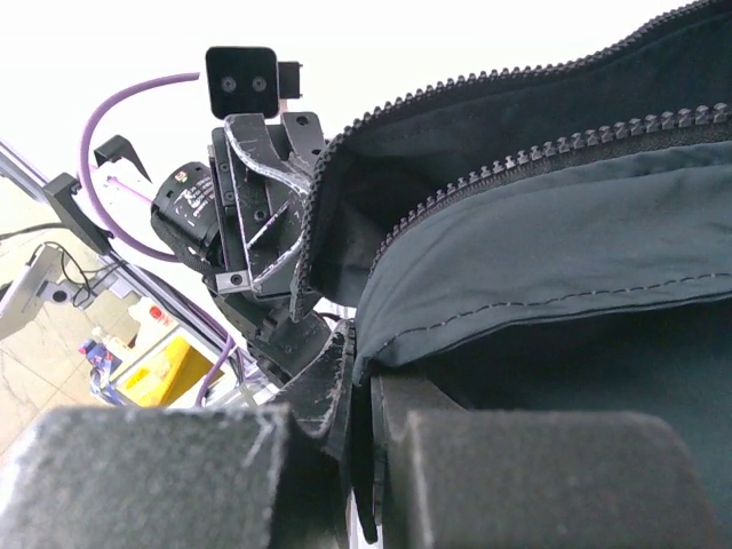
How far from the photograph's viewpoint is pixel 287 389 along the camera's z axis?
8.9 centimetres

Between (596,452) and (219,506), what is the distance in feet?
0.089

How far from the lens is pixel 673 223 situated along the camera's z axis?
0.109 meters

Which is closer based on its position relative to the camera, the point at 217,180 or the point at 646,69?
the point at 646,69

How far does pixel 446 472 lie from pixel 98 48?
0.782 meters

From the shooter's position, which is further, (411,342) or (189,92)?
(189,92)

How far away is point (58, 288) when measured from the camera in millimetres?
829

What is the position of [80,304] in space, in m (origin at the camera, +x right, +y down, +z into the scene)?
(-0.530, 0.050, 0.814)

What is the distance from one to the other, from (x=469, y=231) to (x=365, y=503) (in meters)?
0.068

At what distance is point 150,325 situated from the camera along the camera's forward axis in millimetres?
2041

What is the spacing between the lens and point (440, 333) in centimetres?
9.4

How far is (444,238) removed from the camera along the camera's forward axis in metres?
0.114

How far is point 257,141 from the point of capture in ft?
0.758

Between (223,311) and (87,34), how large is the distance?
51.0 centimetres

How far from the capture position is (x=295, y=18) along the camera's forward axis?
24.71 inches

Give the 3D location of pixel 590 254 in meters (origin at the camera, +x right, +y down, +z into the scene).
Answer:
(0.054, -0.006, 0.107)
